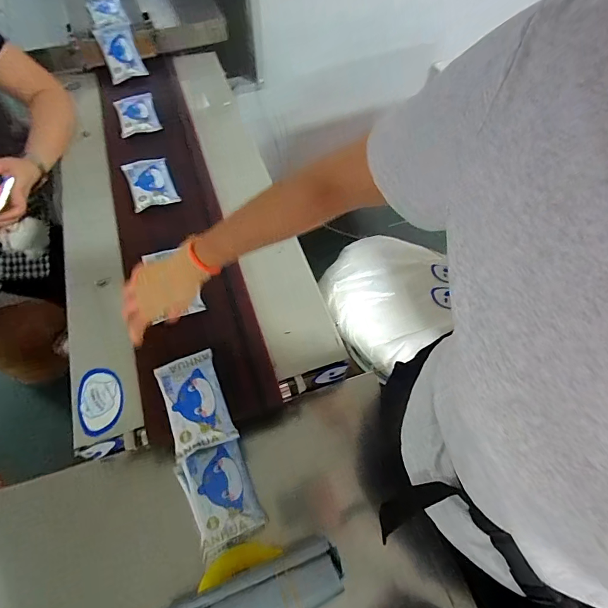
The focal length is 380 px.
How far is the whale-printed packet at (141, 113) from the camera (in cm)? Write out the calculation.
Opposite edges: (121, 136), (162, 125)
Physical size: about 10.5 cm
Apparent size = sqrt((162 - 121)^2 + (136 - 125)^2) = 42 px
Depth = focal length * physical size / apparent size = 380 * 10.5 / 42 = 95.0 cm
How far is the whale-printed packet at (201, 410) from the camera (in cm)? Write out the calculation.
Opposite edges: (179, 358), (208, 447)
Physical size: about 13.6 cm
Apparent size = sqrt((208 - 179)^2 + (447 - 358)^2) = 94 px
Depth = focal length * physical size / apparent size = 380 * 13.6 / 94 = 55.0 cm
